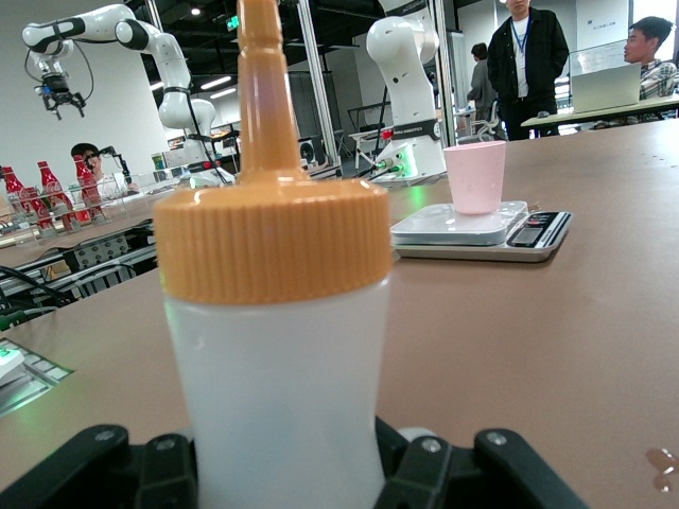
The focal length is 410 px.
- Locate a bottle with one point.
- [276, 318]
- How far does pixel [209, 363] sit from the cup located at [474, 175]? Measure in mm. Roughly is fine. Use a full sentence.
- Pixel [209, 363] lies at a distance from the cup located at [474, 175] of about 462 mm.
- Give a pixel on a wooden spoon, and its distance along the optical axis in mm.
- I don't see any wooden spoon in this image.
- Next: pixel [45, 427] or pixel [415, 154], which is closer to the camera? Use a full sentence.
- Between pixel [415, 154] and pixel [45, 427], the nearer to the camera turns out to be pixel [45, 427].
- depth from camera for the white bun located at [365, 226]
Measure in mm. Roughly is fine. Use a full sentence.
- I can't find the white bun in this picture.
